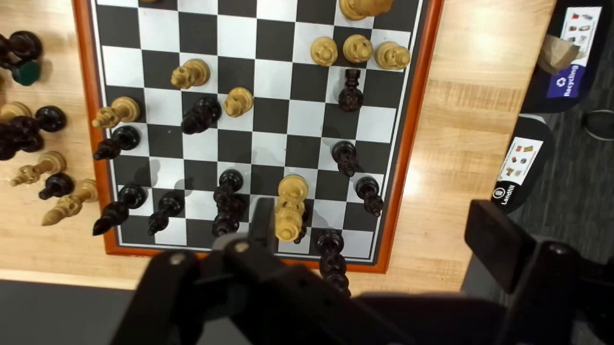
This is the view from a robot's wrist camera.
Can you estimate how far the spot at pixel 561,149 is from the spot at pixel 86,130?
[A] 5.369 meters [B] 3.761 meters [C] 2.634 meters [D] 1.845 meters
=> [D]
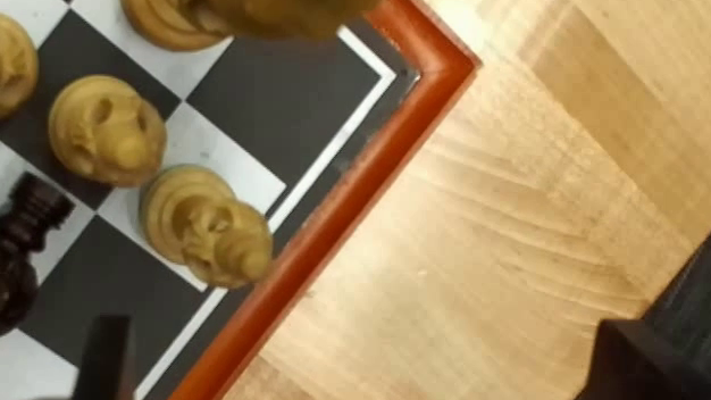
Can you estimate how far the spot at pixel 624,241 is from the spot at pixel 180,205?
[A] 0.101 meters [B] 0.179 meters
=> [B]
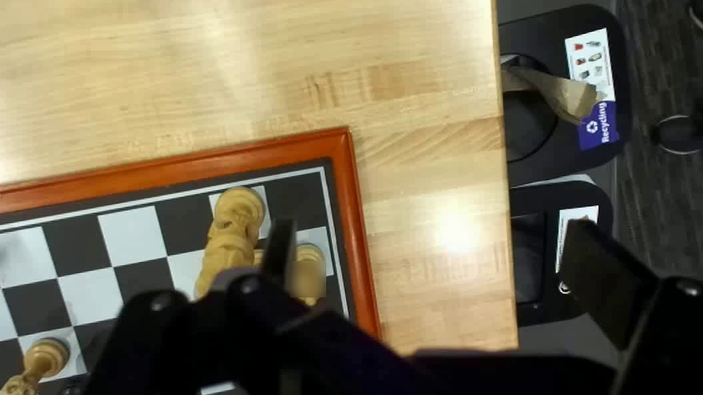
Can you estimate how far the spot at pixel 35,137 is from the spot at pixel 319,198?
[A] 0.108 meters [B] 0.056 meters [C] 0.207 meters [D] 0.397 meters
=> [C]
